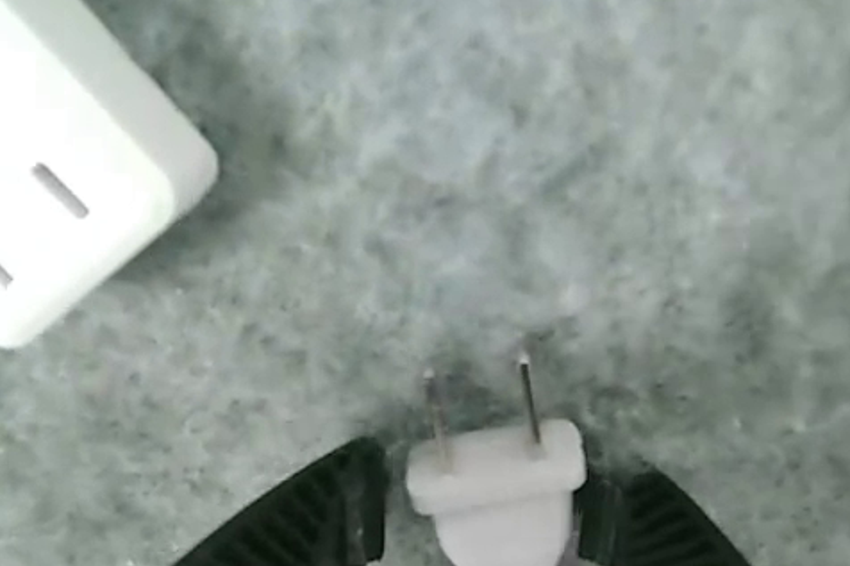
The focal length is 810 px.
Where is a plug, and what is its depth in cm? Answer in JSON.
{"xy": [495, 488], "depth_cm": 11.5}
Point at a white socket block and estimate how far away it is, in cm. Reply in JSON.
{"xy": [9, 141], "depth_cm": 8.9}
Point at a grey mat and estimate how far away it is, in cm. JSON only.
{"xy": [756, 179], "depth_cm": 10.4}
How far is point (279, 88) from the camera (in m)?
0.101
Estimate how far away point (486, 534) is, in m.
0.120
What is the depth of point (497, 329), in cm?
11.4
